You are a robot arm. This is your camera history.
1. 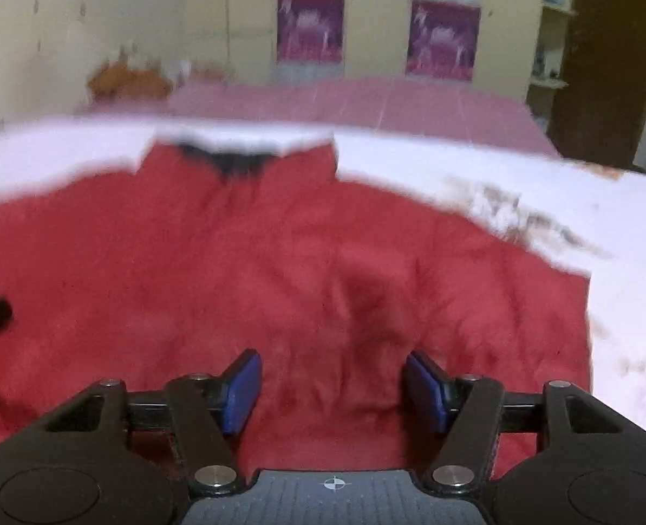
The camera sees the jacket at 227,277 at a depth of 0.24m.
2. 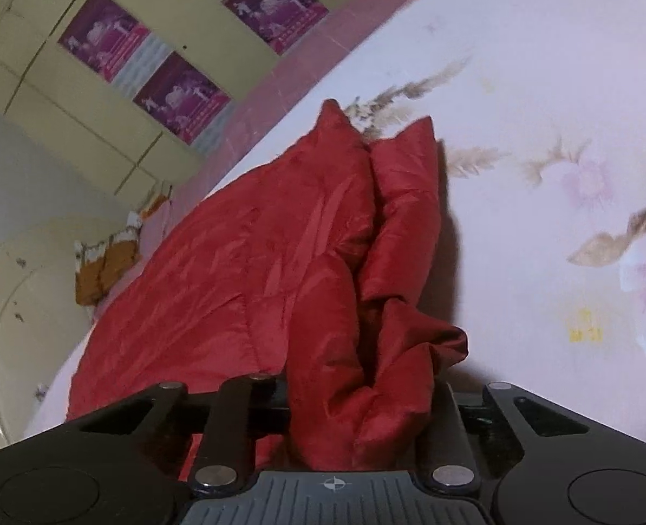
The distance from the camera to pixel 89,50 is 1.77m.
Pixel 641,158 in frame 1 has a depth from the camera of 2.35m.
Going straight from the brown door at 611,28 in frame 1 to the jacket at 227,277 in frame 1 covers 3.01m.
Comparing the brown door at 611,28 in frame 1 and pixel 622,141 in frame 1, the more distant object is pixel 622,141 in frame 1.
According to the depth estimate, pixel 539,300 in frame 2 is 0.16m from the camera.
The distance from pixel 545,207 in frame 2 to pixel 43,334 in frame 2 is 1.72m.
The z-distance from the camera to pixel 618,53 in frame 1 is 1.98m.
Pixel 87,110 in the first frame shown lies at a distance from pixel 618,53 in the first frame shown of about 3.13m.
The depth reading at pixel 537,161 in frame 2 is 0.19m.
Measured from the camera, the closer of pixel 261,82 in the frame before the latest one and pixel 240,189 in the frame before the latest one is pixel 240,189 in the frame before the latest one.
